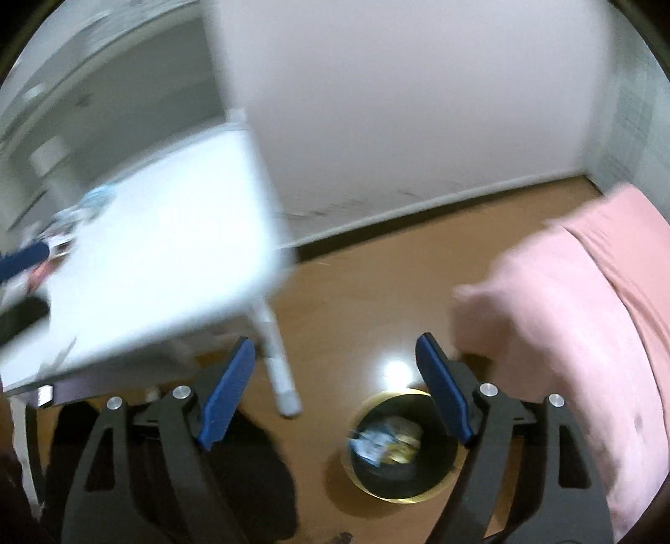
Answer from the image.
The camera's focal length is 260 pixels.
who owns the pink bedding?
I can't tell who owns it from a photo.
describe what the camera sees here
A wide-angle view over two dark gripper jaws with blue pads shows a shiny brown floor with a round dark bin holding some litter, a white table on the left, soft pink fabric on the right and a pale wall behind.
Is the bin @ (x=400, y=454) more distant from the camera than 120 cm?
no
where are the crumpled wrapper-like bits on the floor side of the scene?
inside the round container
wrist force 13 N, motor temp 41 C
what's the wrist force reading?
The wrist force reads 13 N.
What depth would a depth sensor at the camera report for pixel (x=198, y=255)? A rough figure will do.
20 cm
hey which is further back, pixel (x=240, y=68) or pixel (x=452, y=169)
pixel (x=452, y=169)
depth from camera for pixel (x=425, y=125)
A rough figure will do.
75 cm
